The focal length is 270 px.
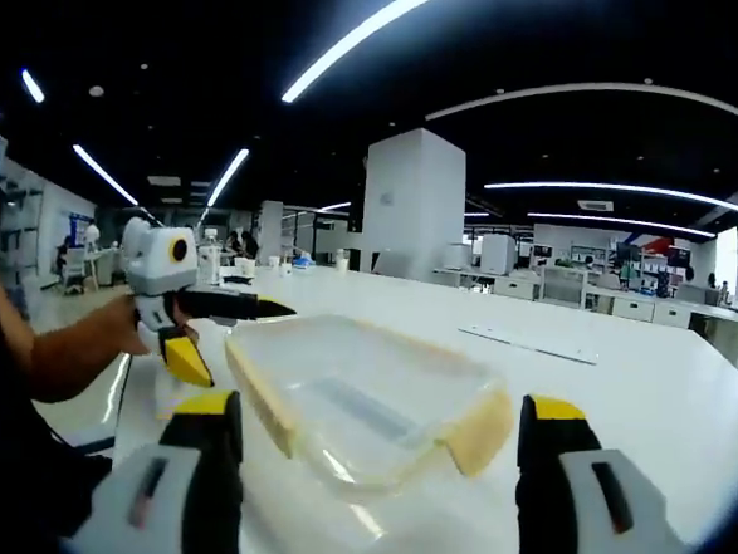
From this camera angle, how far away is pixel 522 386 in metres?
0.271

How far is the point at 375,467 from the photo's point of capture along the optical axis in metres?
0.155

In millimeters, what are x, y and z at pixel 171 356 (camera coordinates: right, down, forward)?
(-140, 55, 143)

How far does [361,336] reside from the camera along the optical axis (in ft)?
0.845

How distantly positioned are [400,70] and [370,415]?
9.739 feet

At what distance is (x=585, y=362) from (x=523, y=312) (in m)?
0.406

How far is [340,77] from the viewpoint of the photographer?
229.5 cm

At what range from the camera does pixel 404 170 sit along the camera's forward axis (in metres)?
3.342

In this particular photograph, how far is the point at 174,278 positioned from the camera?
22.1 cm

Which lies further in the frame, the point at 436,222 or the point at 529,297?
the point at 436,222

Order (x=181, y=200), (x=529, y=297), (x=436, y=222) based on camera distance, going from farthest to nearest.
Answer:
(x=181, y=200) > (x=436, y=222) > (x=529, y=297)

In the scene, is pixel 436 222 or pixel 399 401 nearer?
pixel 399 401

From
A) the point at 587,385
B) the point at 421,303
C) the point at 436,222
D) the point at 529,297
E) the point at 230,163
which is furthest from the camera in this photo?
the point at 230,163

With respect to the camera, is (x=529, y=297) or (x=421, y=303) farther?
(x=529, y=297)

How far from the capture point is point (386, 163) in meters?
3.594

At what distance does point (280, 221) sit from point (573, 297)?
19.228 feet

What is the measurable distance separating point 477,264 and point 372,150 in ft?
7.706

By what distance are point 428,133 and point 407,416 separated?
3.672 m

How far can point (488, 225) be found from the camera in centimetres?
527.6

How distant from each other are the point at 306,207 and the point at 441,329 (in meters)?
5.924

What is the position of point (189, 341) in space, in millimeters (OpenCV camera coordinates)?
(-133, 46, 159)

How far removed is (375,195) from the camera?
3786 mm

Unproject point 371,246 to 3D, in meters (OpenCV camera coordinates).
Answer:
(0.037, -0.436, 3.829)
